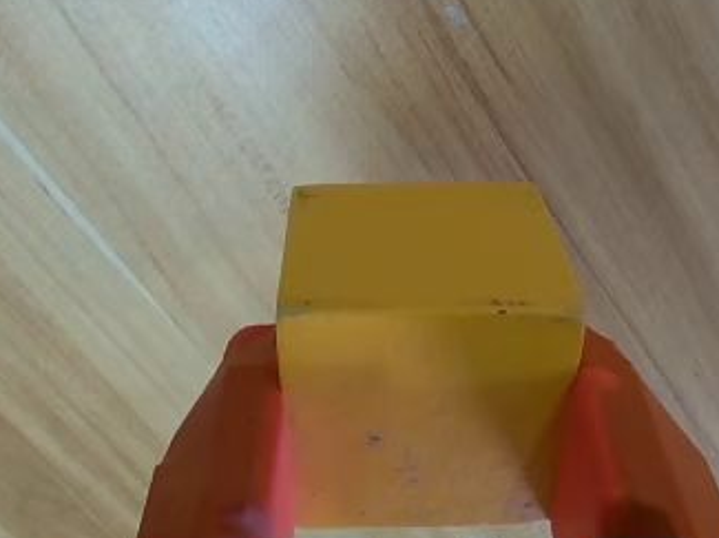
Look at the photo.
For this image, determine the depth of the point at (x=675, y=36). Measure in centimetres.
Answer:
Estimated at 18.6 cm.
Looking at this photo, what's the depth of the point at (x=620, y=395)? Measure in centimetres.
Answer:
It's about 11.7 cm away.
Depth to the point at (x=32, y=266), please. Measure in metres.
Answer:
It's roughly 0.219 m from the lens.
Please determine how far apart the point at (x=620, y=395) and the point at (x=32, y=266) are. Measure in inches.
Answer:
It comes to 6.2 in.
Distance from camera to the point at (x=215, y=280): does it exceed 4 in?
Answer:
Yes
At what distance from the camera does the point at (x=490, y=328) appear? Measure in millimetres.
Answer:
I'd estimate 117 mm.
